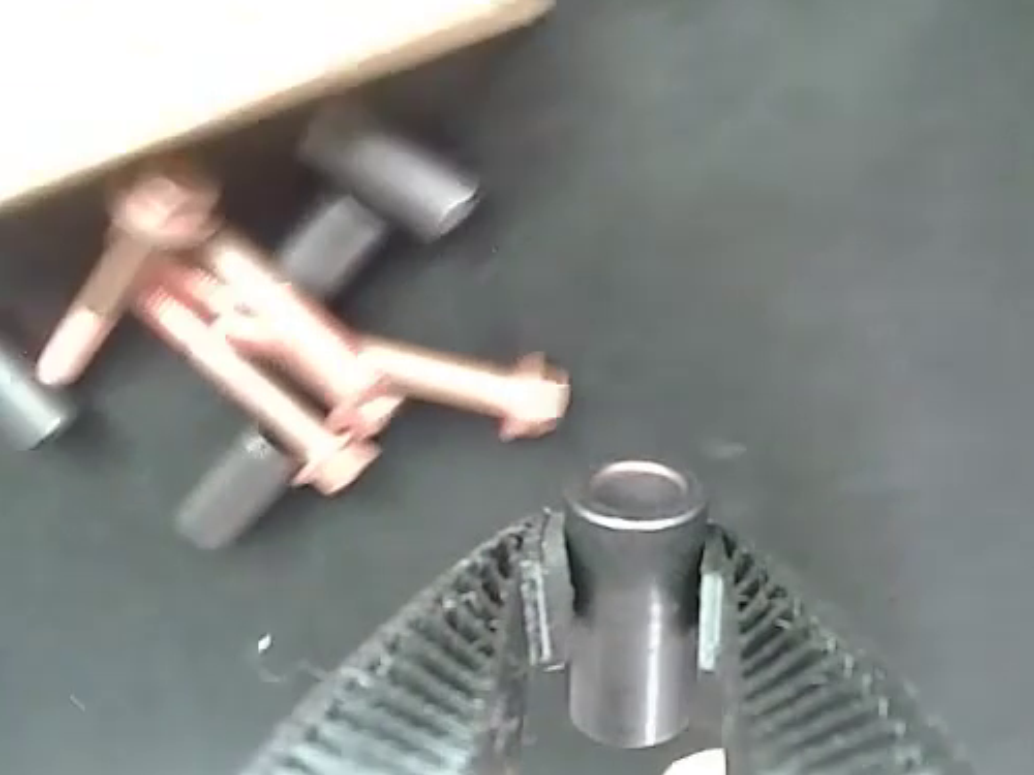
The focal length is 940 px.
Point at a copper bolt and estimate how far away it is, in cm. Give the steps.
Pixel: (331, 457)
Edge pixels: (137, 314), (355, 478)
Size in pixels = √((355 − 137)² + (478 − 314)²) = 273 px
Actual size ≈ 6.5 cm
Depth = focal length × actual size ÷ size in pixels = 940 × 6.5 ÷ 273 = 22.4 cm
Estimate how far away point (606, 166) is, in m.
0.204
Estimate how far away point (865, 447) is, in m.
0.230
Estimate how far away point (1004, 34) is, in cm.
18.7
